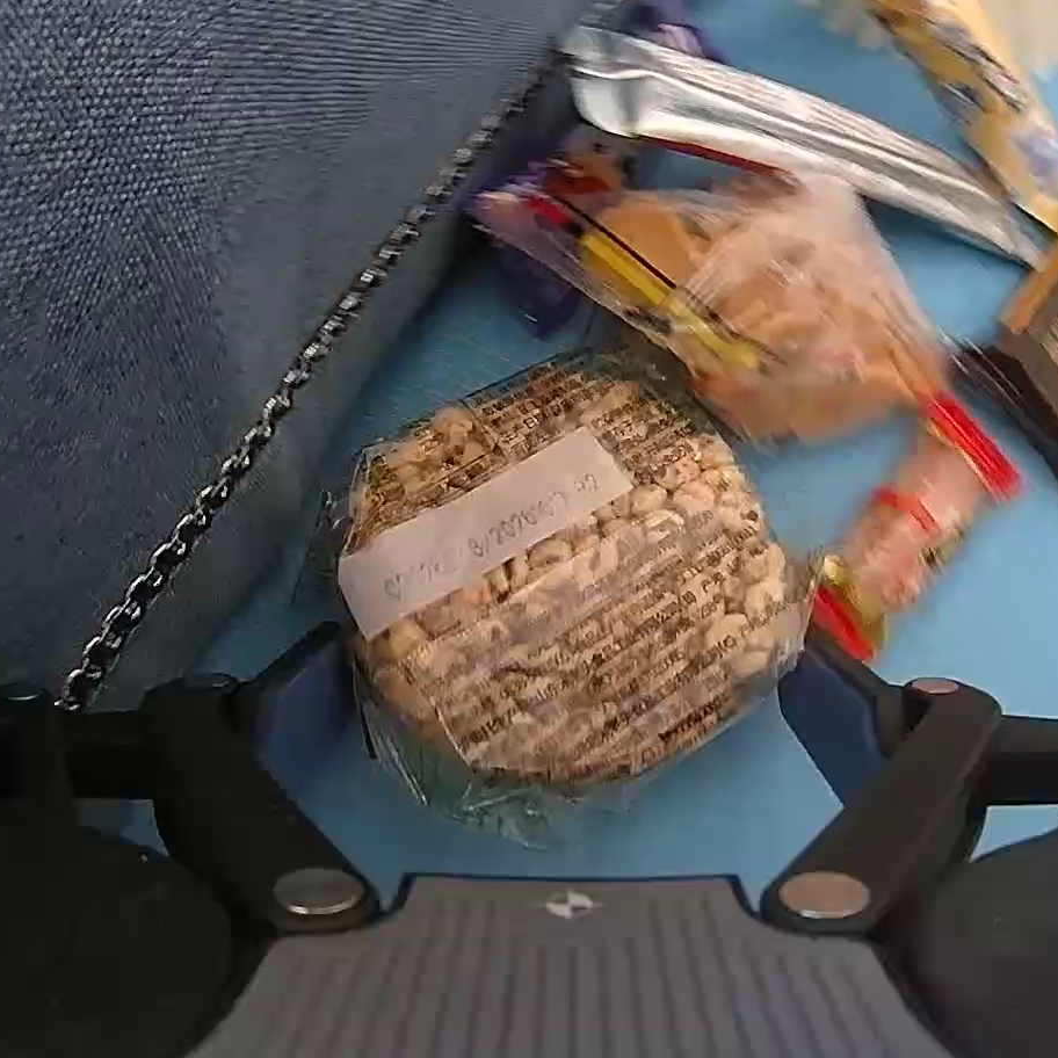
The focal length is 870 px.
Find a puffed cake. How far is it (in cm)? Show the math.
Pixel: (563, 574)
Edge pixels: (355, 679), (754, 493)
Apparent size = √((754 - 355)² + (679 - 493)²) = 440 px
True size ≈ 7.3 cm
Distance = focal length · true size / apparent size = 870 · 7.3 / 440 = 14.4 cm
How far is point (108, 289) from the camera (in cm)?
8.1
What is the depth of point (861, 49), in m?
0.258
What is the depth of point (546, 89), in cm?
18.9
